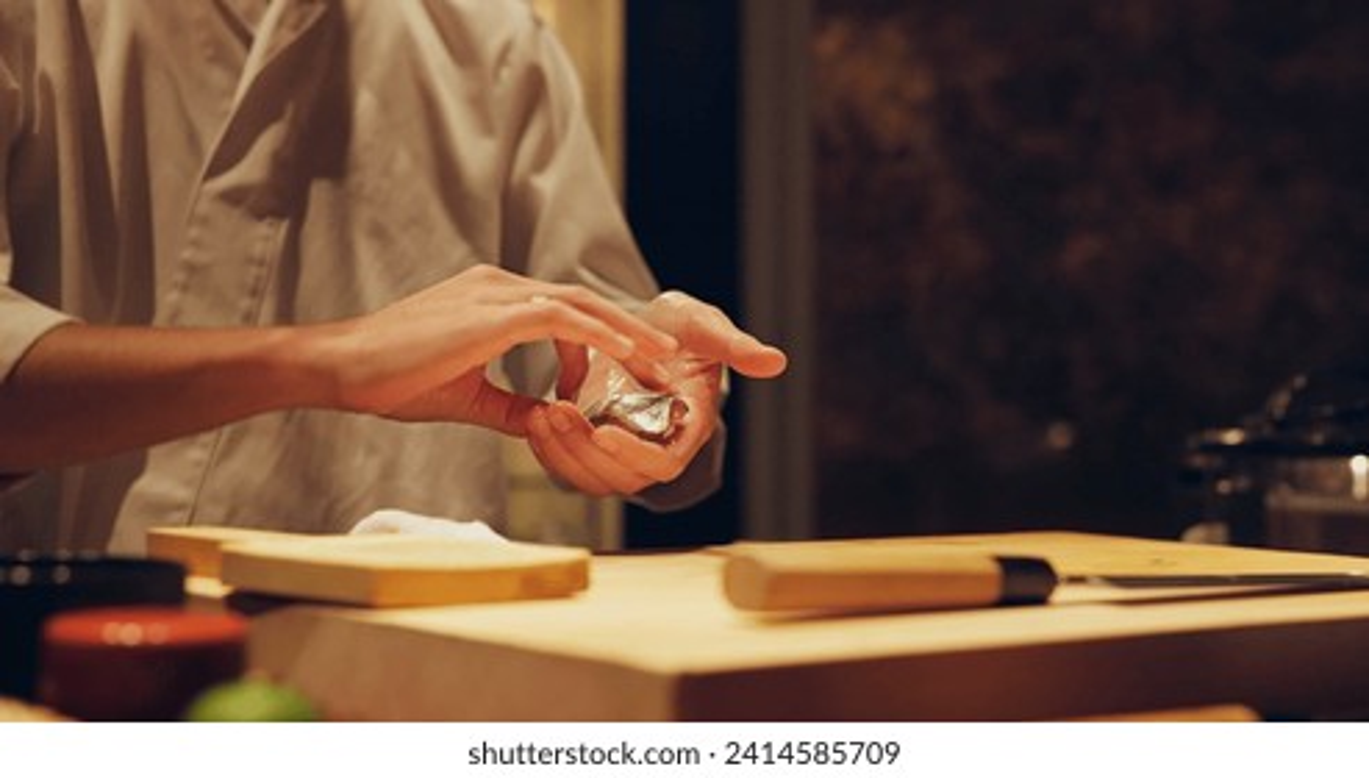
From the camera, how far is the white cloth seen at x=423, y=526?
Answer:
About 153.0 cm.
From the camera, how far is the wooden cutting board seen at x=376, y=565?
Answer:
About 128.0 cm.
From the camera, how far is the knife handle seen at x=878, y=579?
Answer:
About 126.0 cm.
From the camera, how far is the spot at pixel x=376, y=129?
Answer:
About 206.2 cm.
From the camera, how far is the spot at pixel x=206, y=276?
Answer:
About 197.9 cm.
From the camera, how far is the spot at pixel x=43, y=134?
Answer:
About 192.4 cm.
